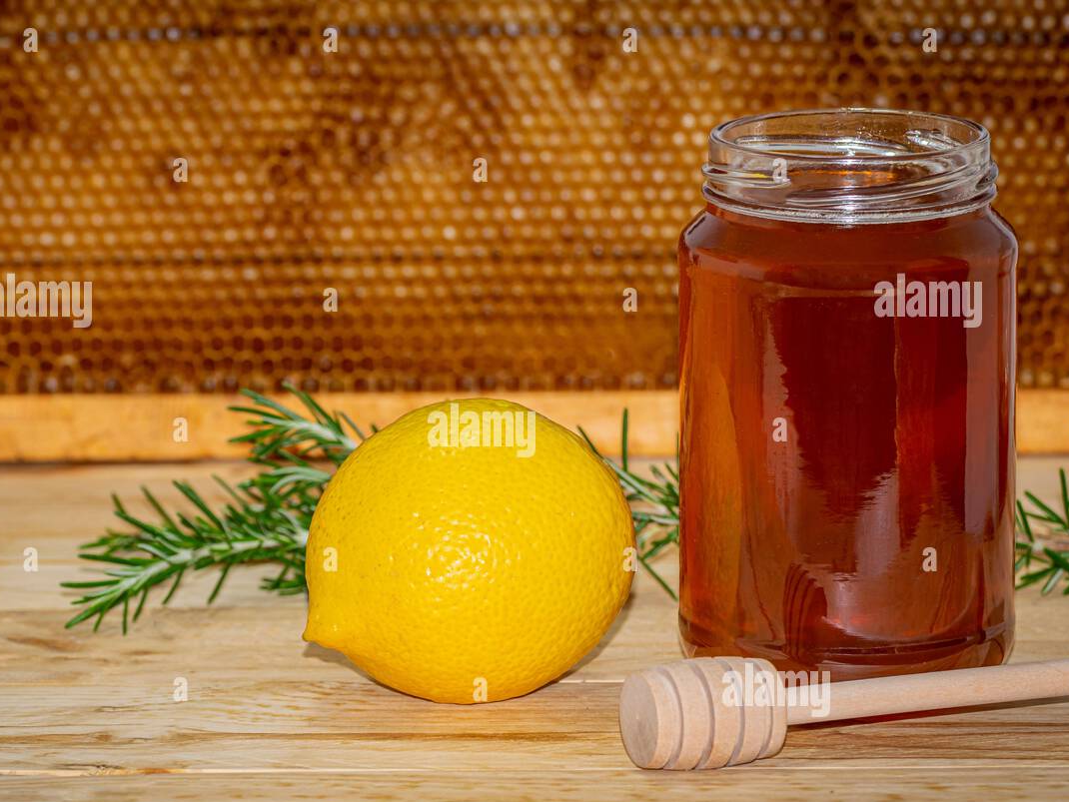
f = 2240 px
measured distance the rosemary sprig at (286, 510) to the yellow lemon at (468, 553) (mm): 131
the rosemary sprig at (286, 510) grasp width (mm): 51
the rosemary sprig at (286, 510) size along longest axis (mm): 154
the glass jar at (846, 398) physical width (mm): 69
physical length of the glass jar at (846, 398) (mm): 119
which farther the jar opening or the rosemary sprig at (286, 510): rosemary sprig
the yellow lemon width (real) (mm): 70
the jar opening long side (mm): 62
